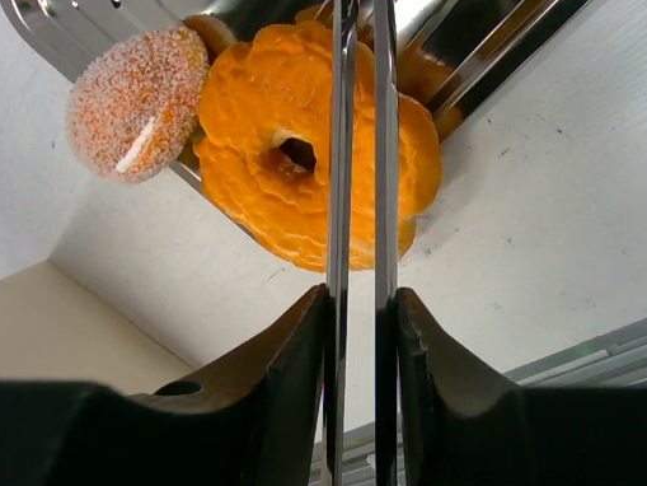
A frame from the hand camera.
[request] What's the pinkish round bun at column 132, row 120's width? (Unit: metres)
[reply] 0.064
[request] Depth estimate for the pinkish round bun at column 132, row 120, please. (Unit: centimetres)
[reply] 26.3
